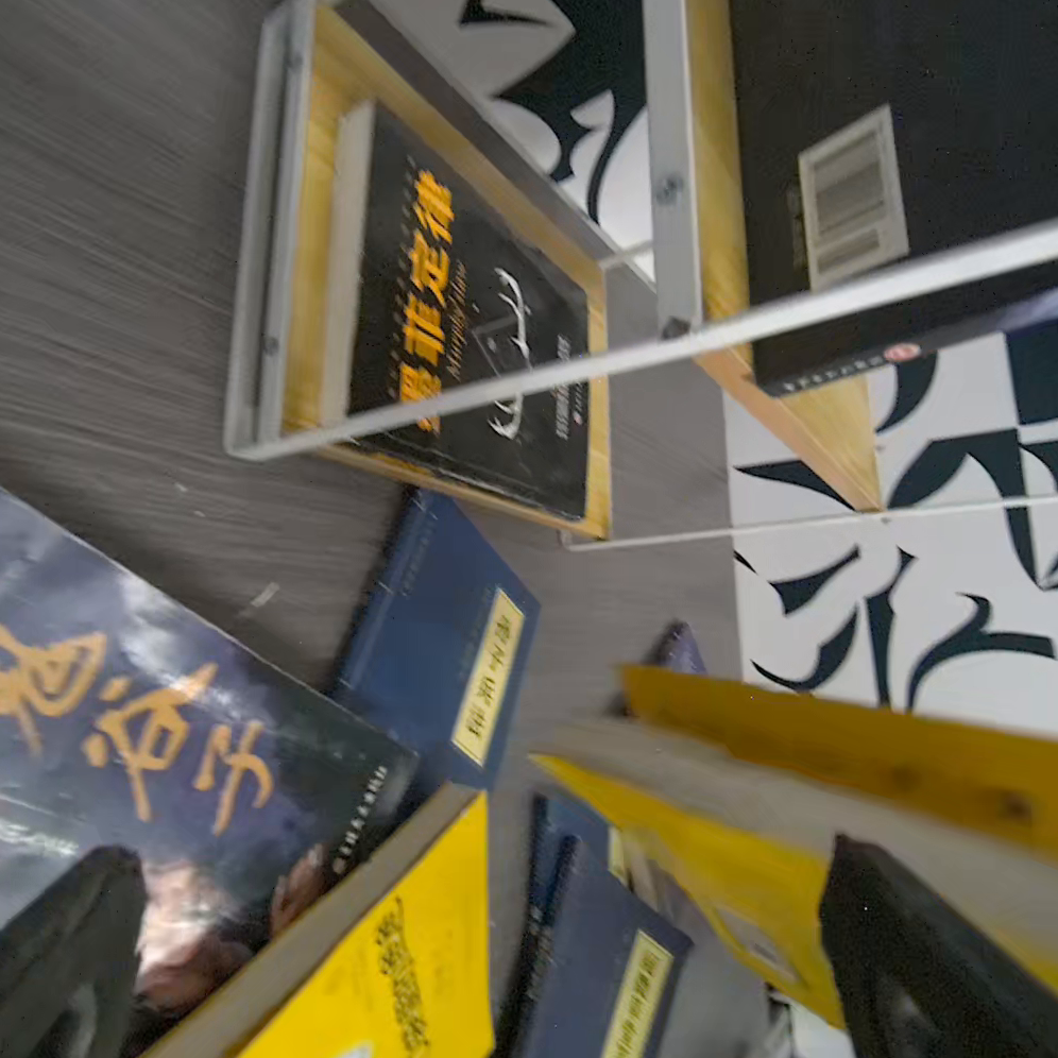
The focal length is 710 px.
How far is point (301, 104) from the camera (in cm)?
31.0
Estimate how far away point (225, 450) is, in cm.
30.2
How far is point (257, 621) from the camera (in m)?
0.307
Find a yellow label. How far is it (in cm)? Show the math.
Pixel: (505, 619)
Endpoints: (466, 755), (512, 602)
Apparent size = √((512 - 466)² + (755 - 602)²) = 160 px
True size ≈ 9.1 cm
Depth = focal length · true size / apparent size = 710 · 9.1 / 160 = 40.4 cm
